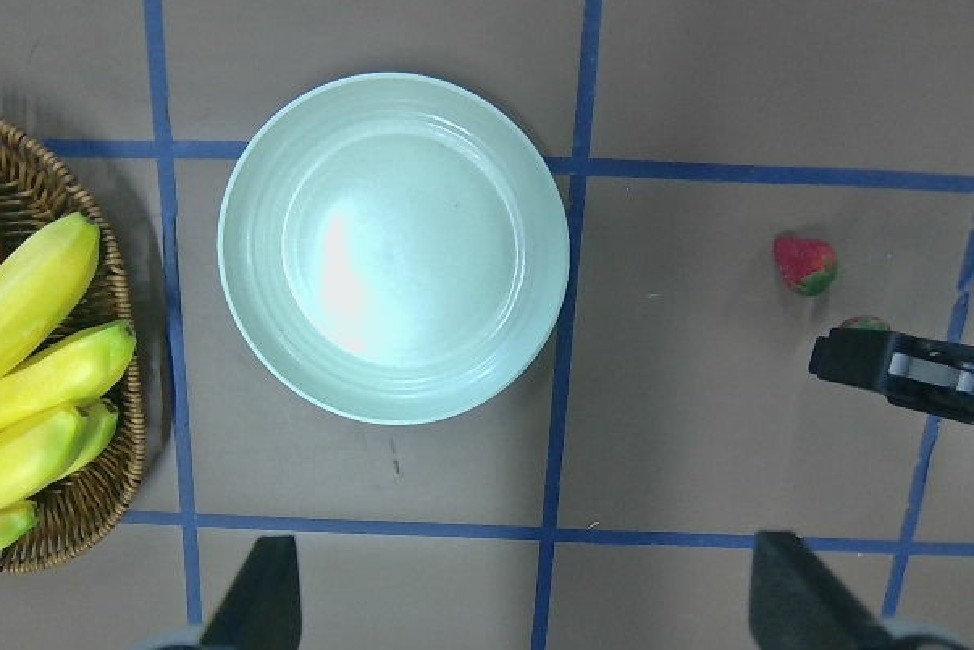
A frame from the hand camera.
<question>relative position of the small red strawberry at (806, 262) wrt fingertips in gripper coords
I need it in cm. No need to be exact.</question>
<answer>right by 17cm, up by 4cm, forward by 28cm</answer>
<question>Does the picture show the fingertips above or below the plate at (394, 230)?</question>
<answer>below</answer>
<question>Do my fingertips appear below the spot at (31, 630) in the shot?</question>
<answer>no</answer>
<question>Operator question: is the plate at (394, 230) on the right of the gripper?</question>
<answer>no</answer>
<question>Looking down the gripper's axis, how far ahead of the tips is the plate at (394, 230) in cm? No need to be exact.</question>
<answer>30cm</answer>
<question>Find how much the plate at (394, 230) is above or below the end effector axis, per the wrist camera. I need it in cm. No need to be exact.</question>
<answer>up by 6cm</answer>
